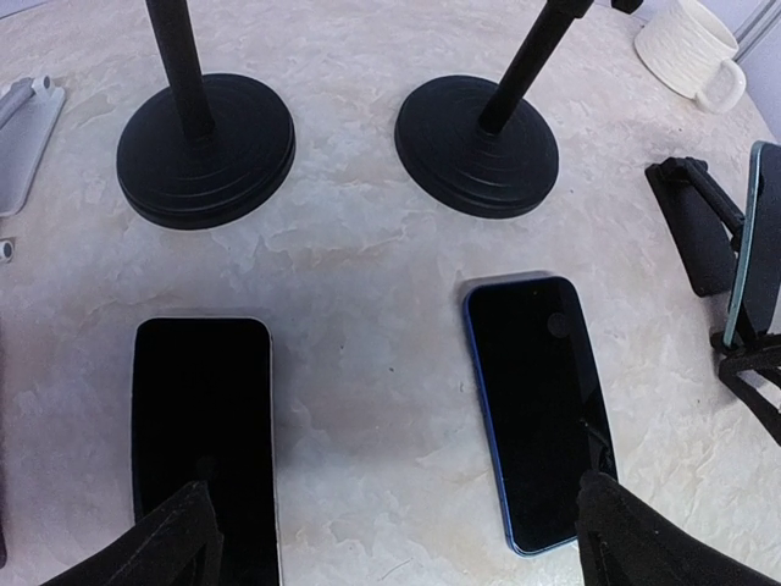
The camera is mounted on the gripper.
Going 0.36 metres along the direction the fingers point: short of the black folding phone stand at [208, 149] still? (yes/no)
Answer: no
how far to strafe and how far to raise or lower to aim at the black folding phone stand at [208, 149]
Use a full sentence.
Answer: To face the black folding phone stand at [208, 149] head-on, the hand should translate 0.103 metres left and 0.064 metres up.
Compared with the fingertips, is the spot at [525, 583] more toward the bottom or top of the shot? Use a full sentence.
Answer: The spot at [525, 583] is nearer the bottom of the shot than the fingertips.
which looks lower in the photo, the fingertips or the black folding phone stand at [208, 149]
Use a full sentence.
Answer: In the photo, the fingertips appear lower than the black folding phone stand at [208, 149].
